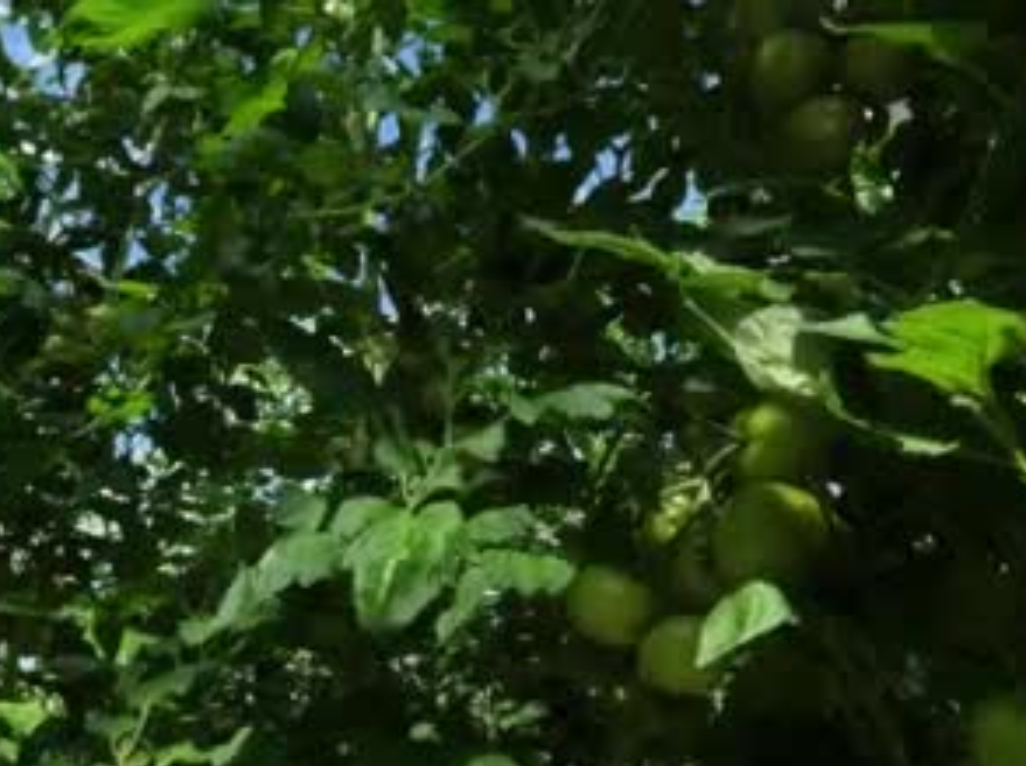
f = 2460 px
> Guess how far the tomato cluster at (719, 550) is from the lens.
Approximately 120cm
